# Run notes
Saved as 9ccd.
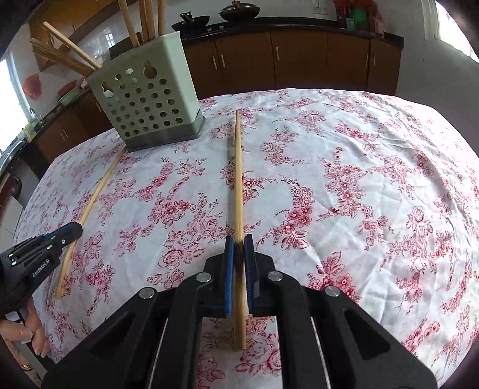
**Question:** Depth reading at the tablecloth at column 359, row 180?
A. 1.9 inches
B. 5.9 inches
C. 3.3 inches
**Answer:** B.

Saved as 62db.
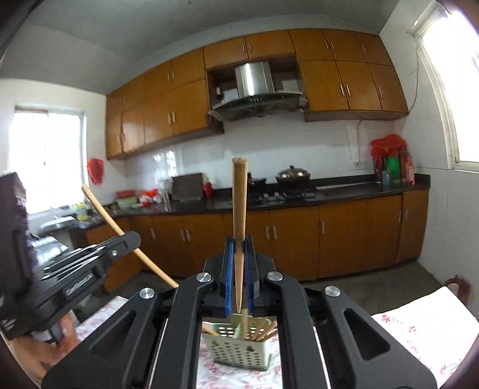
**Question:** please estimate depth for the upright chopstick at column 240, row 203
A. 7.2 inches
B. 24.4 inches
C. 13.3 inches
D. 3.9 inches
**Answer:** D.

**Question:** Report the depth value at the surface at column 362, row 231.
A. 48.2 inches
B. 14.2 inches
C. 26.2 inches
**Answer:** A.

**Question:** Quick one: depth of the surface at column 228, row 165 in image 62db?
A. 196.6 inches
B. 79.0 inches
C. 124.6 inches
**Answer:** B.

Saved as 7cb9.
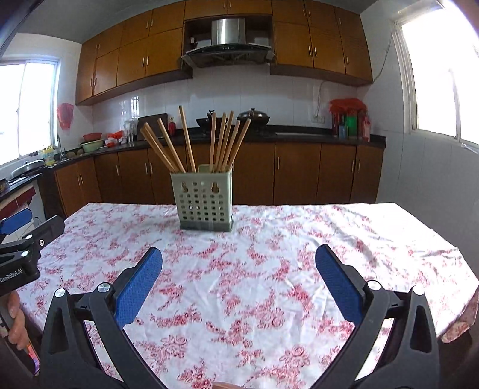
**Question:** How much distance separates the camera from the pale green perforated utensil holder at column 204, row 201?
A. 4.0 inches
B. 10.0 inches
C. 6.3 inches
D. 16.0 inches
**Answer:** D.

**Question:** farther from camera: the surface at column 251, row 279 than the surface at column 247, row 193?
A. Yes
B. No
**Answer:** B.

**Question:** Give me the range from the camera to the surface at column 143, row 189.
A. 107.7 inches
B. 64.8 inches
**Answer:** B.

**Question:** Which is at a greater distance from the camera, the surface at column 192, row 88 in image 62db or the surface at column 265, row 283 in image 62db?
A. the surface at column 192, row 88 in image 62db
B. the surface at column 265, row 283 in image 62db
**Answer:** A.

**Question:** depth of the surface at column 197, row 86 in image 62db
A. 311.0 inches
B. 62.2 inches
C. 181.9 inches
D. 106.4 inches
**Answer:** B.

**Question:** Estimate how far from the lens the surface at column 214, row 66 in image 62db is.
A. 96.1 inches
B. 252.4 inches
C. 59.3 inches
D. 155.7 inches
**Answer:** C.

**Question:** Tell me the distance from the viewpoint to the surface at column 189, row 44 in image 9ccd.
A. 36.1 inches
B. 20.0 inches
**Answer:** A.

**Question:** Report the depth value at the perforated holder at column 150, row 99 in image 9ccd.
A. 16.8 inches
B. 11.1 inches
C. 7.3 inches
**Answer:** C.

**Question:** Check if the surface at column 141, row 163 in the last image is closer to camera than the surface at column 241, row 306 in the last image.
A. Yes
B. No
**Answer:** B.

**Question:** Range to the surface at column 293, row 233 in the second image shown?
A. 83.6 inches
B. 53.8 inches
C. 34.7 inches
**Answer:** B.

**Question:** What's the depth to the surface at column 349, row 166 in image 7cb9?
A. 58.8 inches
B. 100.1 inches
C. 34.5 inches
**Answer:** A.

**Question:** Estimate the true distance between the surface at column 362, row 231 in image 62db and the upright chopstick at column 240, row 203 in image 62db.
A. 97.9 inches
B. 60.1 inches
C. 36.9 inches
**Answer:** B.

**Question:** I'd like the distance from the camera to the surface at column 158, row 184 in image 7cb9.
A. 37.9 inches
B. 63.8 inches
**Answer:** B.

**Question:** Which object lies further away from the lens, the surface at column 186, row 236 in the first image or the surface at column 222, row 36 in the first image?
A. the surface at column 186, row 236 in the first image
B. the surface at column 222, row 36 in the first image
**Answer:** B.

